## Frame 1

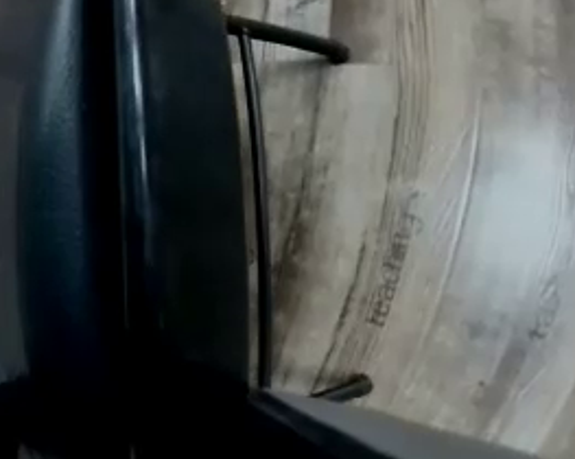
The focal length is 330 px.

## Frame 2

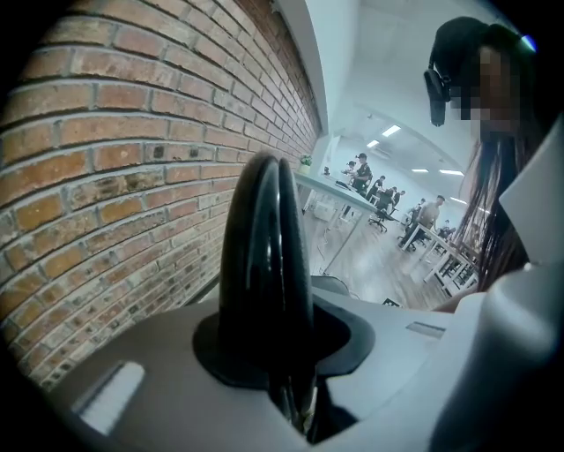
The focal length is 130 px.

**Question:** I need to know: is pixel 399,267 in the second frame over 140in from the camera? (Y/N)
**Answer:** N

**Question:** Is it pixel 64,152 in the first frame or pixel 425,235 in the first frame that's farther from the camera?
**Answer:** pixel 425,235 in the first frame

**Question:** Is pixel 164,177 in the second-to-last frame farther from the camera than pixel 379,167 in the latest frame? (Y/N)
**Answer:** N

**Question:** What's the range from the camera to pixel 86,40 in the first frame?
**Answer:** 2.7in

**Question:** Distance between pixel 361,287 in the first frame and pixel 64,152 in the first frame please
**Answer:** 16.8in

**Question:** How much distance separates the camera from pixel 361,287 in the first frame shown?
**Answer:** 17.9in

